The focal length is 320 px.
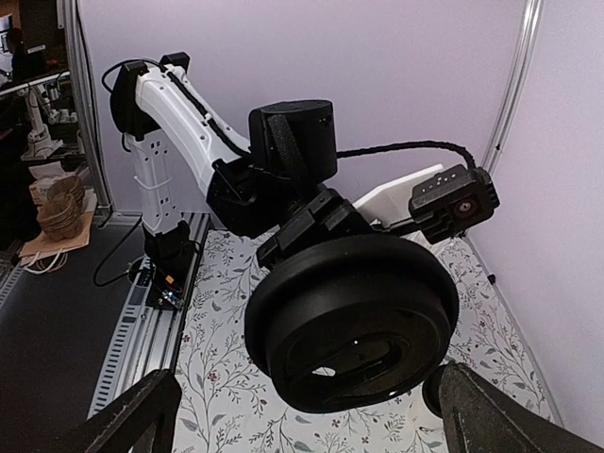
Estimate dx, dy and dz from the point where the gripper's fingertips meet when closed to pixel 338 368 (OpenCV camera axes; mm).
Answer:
(13, 6, 27)

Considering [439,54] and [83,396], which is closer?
[83,396]

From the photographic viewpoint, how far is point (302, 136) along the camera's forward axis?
226mm

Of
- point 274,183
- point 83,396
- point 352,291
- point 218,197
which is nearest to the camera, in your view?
point 352,291

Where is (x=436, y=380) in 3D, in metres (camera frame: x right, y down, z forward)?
(0.184, 0.216, 0.382)

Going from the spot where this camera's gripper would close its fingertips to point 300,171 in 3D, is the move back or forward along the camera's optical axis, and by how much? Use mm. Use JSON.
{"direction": "forward", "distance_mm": 139}

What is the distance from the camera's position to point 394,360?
4.56 inches

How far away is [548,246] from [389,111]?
0.47m

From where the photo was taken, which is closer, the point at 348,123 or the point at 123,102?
the point at 123,102

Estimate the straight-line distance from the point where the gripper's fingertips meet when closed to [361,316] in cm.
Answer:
2.9

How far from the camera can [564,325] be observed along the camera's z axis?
1.545 ft

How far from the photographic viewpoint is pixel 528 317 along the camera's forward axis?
581mm

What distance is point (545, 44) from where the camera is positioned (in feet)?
1.65

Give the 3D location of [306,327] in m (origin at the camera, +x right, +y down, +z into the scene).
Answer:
(0.001, 0.033, 0.099)

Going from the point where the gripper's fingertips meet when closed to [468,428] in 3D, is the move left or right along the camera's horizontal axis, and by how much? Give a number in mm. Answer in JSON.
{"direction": "right", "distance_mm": 48}

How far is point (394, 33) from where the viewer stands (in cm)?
57.6

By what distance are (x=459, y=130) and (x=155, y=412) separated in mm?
824

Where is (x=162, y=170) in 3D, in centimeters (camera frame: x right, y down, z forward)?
(-22.5, -8.6, 47.8)

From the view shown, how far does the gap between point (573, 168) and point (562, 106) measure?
0.449 feet

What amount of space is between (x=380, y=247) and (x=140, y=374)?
53.3cm

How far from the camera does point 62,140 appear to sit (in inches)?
41.61

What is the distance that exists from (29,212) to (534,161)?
4.200 ft

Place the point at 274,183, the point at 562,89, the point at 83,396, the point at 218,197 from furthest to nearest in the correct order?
the point at 562,89 → the point at 83,396 → the point at 218,197 → the point at 274,183

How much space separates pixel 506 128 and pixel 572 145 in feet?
0.74

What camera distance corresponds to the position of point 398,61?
614 mm

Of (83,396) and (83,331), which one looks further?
(83,331)

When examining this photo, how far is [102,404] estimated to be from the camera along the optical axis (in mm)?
402
